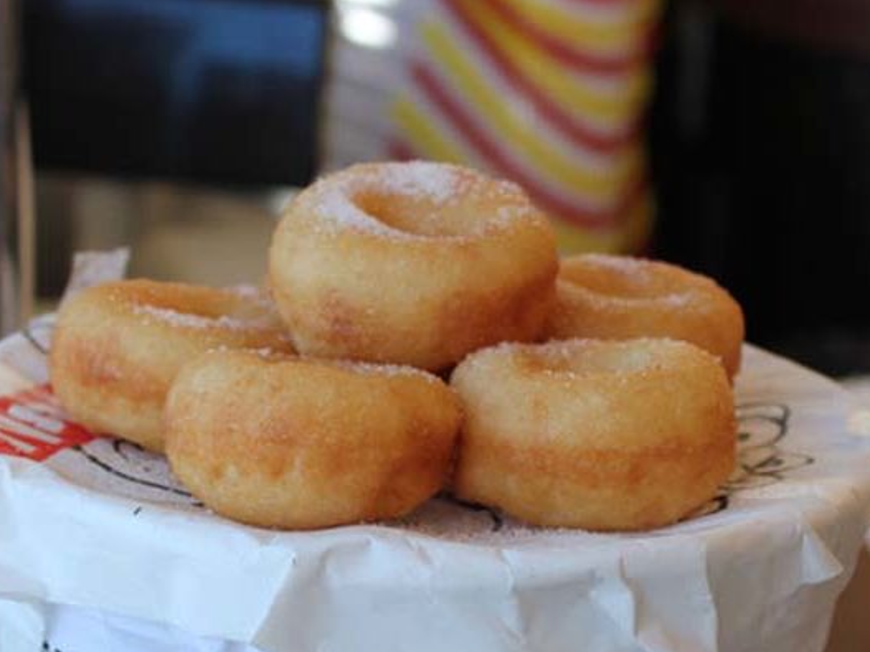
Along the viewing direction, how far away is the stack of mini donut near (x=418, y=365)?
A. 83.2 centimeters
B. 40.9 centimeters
B.
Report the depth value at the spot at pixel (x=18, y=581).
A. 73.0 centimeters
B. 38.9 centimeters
B.
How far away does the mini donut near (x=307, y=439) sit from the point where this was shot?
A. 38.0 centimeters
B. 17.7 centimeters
A.
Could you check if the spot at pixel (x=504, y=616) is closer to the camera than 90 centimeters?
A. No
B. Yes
B.
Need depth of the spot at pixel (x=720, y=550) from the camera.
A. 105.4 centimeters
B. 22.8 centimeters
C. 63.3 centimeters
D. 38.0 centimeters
D.
